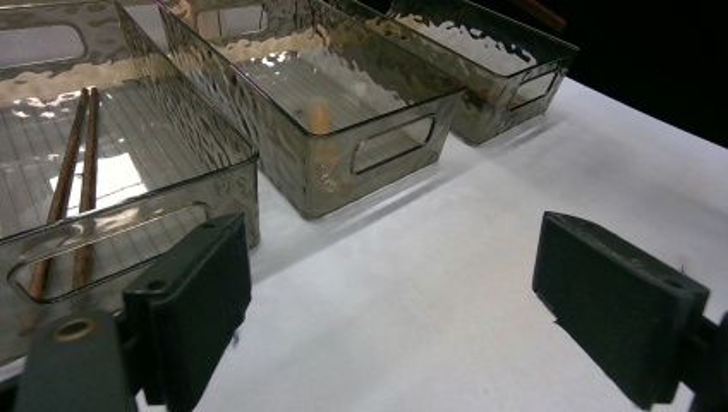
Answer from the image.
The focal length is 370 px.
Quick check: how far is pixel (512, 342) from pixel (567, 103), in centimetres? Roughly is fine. 37 centimetres or so.
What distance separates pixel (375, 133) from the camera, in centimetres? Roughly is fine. That's 25 centimetres.
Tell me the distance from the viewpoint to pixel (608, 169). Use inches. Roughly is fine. About 15 inches from the camera.
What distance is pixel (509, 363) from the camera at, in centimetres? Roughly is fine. It's about 22 centimetres away.
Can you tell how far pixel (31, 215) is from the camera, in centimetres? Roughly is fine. Roughly 24 centimetres from the viewpoint.
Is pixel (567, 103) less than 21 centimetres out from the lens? No
